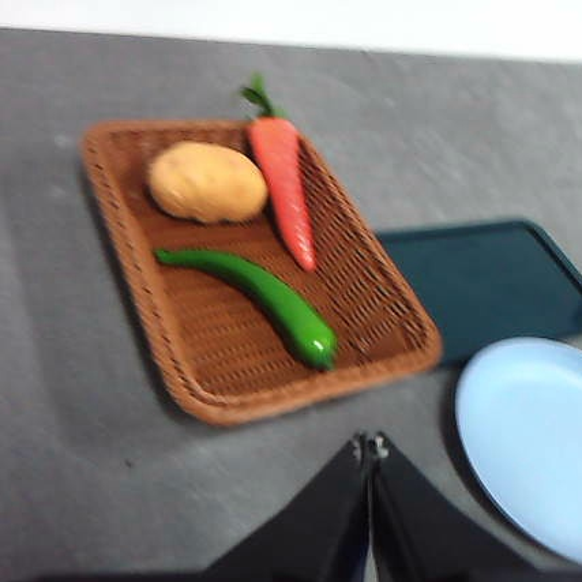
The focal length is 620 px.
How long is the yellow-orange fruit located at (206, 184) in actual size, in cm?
9.2 cm
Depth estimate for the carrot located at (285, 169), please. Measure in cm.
51.8 cm
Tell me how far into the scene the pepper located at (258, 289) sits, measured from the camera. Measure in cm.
46.0 cm
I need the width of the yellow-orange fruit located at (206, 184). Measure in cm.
6.2 cm
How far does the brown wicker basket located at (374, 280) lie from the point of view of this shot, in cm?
48.1 cm
